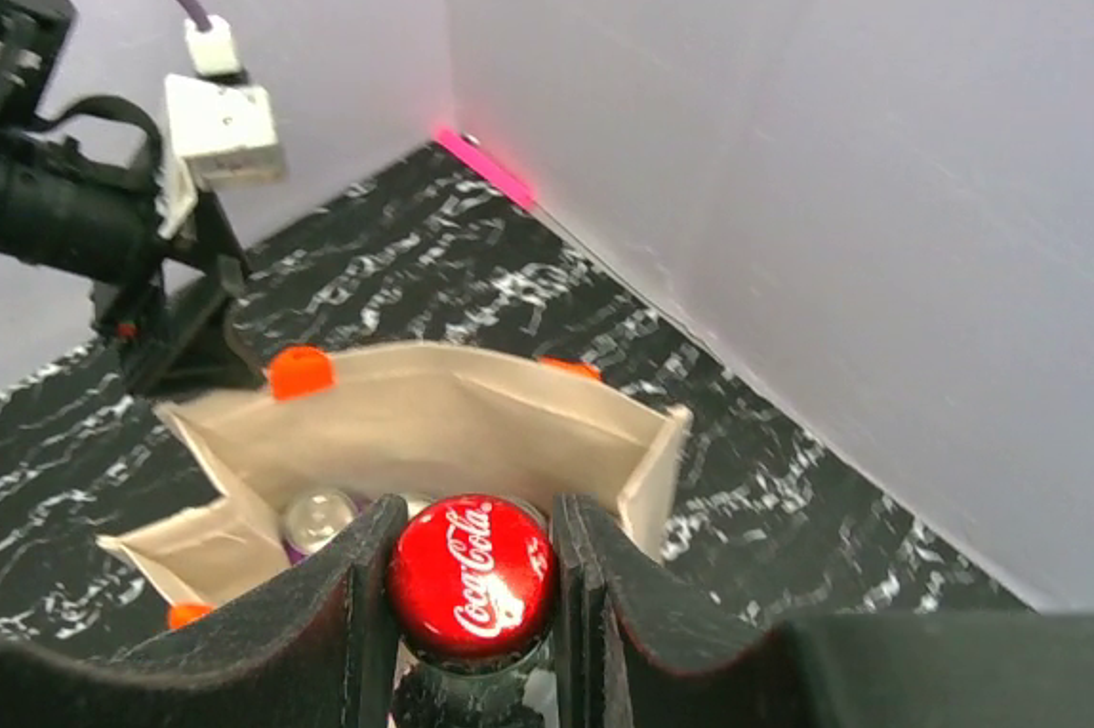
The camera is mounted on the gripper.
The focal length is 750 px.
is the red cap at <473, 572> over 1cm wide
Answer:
yes
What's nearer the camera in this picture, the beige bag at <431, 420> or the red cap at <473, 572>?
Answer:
the red cap
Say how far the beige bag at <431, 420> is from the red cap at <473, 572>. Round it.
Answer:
43cm
